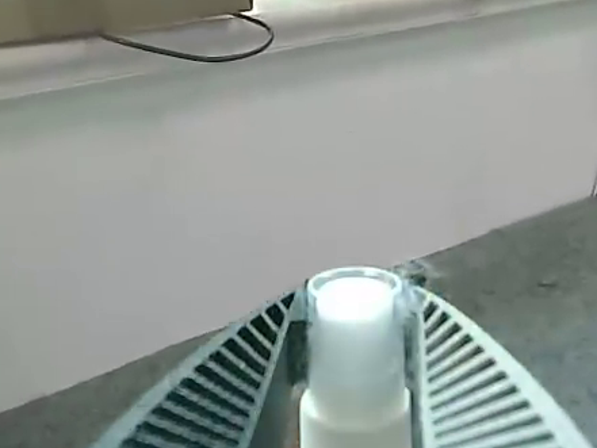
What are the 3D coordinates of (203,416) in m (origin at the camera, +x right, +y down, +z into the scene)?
(-0.015, 0.030, 0.098)

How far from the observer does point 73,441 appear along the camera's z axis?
0.45 m

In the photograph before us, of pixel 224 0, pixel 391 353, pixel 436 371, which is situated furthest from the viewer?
pixel 224 0

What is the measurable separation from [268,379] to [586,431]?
0.39m

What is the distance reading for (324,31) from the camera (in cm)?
42.5

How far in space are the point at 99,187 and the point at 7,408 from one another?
18.4 cm

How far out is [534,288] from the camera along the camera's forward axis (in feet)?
1.83

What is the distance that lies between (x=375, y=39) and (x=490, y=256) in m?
0.26

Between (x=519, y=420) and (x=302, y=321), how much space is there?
0.05 meters

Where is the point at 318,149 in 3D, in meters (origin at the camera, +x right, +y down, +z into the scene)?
(0.017, -0.061, 0.502)

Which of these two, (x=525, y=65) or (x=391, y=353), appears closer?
(x=391, y=353)

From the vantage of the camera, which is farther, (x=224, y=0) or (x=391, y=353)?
(x=224, y=0)

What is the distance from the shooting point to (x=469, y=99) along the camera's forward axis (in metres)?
0.54

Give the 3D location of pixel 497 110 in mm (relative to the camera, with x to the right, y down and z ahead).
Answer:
(187, -107, 563)

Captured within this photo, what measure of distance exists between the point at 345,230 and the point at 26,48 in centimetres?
29.8

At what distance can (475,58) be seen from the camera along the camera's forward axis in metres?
0.52

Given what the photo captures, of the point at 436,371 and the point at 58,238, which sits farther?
the point at 58,238

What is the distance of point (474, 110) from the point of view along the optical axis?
1.810 feet

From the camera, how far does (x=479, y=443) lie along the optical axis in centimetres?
8.7

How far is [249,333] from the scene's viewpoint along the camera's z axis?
122 millimetres

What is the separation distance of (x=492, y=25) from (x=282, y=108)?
20.0 centimetres

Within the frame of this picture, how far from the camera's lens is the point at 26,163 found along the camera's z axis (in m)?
0.41

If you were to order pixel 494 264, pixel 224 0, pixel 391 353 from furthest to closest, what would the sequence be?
pixel 494 264, pixel 224 0, pixel 391 353
